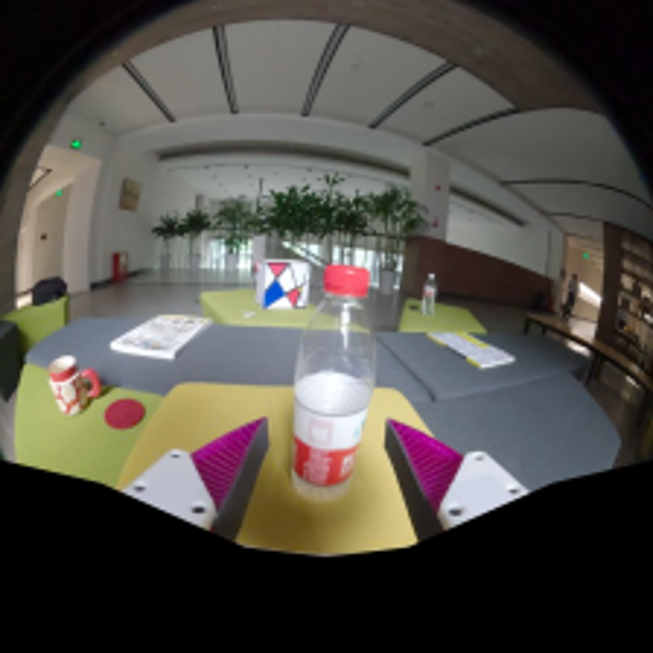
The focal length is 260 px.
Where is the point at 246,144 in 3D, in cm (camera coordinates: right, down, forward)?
(-174.7, -393.4, 427.1)

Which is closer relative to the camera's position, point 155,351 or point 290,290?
point 155,351

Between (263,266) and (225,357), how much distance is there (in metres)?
0.558

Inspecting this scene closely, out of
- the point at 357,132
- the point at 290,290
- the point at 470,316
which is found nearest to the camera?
the point at 290,290

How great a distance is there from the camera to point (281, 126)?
3.556 m

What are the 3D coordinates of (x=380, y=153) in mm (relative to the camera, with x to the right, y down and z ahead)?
(1157, -3732, 4497)

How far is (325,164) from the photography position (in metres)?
5.398

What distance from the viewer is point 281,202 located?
351.2 cm

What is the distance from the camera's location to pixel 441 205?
4.284m

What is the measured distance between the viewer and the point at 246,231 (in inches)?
218.53

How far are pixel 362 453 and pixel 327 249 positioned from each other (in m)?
6.479

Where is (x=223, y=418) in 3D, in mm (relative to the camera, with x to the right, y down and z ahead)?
(-156, 139, 342)

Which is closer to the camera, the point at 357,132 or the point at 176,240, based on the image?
the point at 357,132

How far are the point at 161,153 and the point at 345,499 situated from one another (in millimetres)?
6832

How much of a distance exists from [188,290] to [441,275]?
472.8 cm

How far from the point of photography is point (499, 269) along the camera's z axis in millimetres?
5093

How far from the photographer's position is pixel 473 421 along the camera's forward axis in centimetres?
43.2

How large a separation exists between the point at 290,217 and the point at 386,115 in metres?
2.392

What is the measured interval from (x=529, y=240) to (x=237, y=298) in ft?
32.314

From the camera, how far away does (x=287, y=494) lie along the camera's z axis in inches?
8.99

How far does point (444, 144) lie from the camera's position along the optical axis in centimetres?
344.7

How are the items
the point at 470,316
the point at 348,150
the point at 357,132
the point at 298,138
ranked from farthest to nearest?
the point at 348,150 → the point at 298,138 → the point at 357,132 → the point at 470,316

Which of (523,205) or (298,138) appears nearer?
(298,138)
